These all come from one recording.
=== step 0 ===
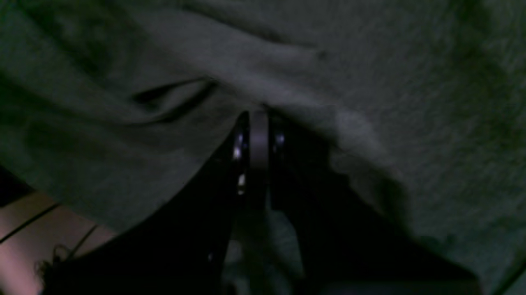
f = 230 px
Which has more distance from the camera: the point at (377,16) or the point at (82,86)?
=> The point at (82,86).
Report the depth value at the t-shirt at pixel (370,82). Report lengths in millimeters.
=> 107 millimeters.
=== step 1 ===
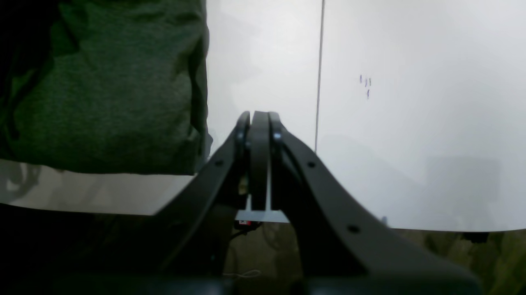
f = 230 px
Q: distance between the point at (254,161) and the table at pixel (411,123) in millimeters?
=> 142 millimeters.
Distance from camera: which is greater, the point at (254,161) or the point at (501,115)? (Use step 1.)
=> The point at (501,115).
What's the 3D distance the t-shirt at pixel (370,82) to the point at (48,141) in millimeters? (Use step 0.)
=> 233 millimeters.
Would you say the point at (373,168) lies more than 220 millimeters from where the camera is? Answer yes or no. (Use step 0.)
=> No.
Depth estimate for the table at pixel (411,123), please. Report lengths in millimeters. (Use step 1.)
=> 171 millimeters.
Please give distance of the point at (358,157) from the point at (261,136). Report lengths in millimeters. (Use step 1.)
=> 115 millimeters.
